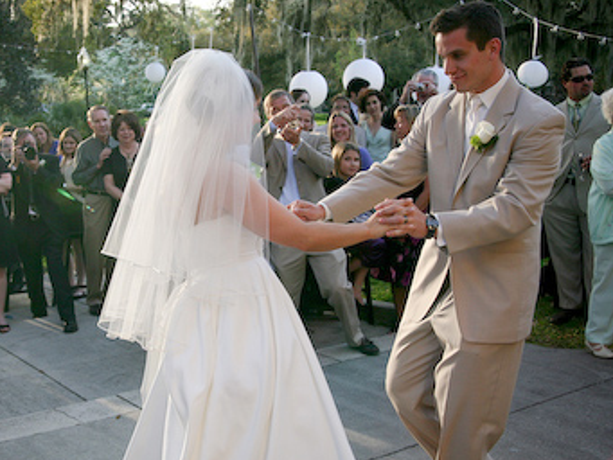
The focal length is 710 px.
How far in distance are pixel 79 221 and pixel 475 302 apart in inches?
237

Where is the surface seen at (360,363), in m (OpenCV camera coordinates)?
(0.41, 1.05, 5.63)

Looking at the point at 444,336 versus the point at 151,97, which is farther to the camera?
the point at 151,97

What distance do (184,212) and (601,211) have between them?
435 cm

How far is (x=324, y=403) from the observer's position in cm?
272

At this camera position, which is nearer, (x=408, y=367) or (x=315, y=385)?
(x=315, y=385)

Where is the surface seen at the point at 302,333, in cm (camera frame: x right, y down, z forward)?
(-2, 41, 280)

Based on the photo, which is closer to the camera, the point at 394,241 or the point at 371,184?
the point at 371,184

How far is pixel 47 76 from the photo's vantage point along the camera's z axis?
3313cm

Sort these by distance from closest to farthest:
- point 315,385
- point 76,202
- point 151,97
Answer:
point 315,385
point 76,202
point 151,97

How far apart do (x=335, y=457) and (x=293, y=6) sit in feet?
67.2

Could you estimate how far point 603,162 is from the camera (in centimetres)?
603

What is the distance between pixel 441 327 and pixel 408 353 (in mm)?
220

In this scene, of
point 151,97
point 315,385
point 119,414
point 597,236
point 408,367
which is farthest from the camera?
point 151,97

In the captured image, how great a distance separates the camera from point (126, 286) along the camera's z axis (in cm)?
293

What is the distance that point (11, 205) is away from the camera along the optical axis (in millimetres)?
7195

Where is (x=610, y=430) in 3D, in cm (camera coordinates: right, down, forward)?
(178, 119, 441)

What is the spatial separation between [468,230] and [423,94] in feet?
17.2

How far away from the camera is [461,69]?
3.10m

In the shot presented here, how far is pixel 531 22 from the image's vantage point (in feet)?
64.0

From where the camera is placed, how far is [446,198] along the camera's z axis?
10.6 feet

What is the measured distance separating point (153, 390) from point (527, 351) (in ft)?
13.3

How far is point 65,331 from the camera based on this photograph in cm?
649
